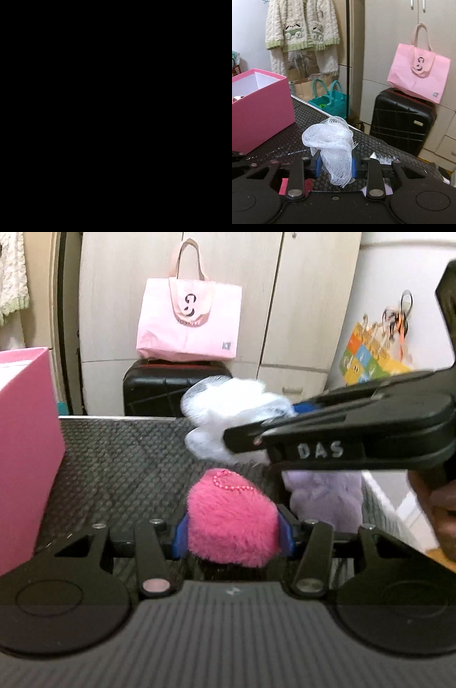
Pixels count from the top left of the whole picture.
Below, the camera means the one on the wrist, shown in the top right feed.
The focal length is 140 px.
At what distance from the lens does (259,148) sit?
0.773 ft

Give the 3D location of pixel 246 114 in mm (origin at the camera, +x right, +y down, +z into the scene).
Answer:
(-169, 1, 197)

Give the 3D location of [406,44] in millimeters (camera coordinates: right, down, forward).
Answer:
(378, -408, 692)

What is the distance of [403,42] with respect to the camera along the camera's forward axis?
0.70m

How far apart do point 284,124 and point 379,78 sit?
78.2cm

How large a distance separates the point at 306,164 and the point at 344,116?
1.00 m

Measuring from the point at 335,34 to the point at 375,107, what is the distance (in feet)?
2.07

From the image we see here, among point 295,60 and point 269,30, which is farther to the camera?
point 295,60

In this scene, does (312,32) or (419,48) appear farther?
(312,32)

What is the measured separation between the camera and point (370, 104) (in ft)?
3.47

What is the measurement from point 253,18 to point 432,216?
65.03 inches

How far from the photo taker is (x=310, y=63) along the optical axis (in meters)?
1.34

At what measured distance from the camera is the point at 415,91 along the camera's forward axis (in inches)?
25.56

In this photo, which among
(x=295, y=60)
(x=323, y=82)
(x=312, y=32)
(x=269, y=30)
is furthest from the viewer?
(x=295, y=60)

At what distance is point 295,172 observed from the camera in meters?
0.07

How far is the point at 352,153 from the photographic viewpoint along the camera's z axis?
0.12m

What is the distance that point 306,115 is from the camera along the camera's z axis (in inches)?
13.07
